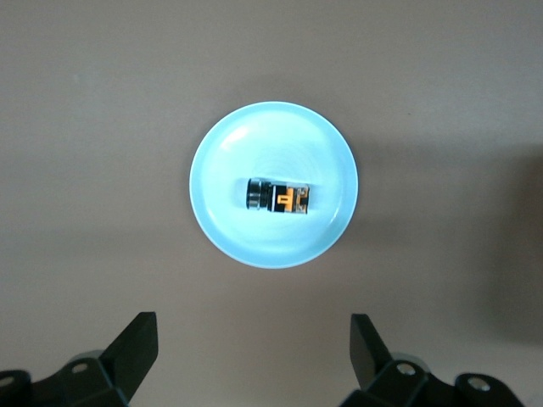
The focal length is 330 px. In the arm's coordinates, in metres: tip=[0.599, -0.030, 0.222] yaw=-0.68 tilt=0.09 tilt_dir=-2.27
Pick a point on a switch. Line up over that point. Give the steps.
Switch: at (278, 197)
Where the gripper would land: (265, 226)
Error right in the picture: about 0.016 m
Error up in the picture: about 0.040 m
Picture right, in the arm's axes = (cos(yaw), sin(yaw)) = (cos(-0.68), sin(-0.68)) = (0.778, -0.629)
Picture up, in the arm's axes = (-sin(yaw), cos(yaw)) = (0.629, 0.778)
Move = error right * picture right + error up * picture up = 0.016 * (0.778, -0.629) + 0.040 * (0.629, 0.778) = (0.038, 0.021) m
Target = tip + move = (0.599, -0.030) + (0.038, 0.021) = (0.637, -0.009) m
Length of the move = sqrt(0.038^2 + 0.021^2) = 0.043 m
Lined up to begin with (within 0.02 m)? 0.043 >= 0.02, so no
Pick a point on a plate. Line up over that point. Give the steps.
Plate: at (254, 144)
Where the gripper would land: (265, 226)
Error right in the picture: about -0.009 m
Error up in the picture: about 0.094 m
Picture right, in the arm's axes = (cos(yaw), sin(yaw)) = (cos(-0.68), sin(-0.68)) = (0.778, -0.629)
Picture up, in the arm's axes = (-sin(yaw), cos(yaw)) = (0.629, 0.778)
Move = error right * picture right + error up * picture up = -0.009 * (0.778, -0.629) + 0.094 * (0.629, 0.778) = (0.052, 0.079) m
Target = tip + move = (0.599, -0.030) + (0.052, 0.079) = (0.651, 0.049) m
Length of the move = sqrt(0.052^2 + 0.079^2) = 0.095 m
Lined up to begin with (within 0.02 m)? 0.095 >= 0.02, so no
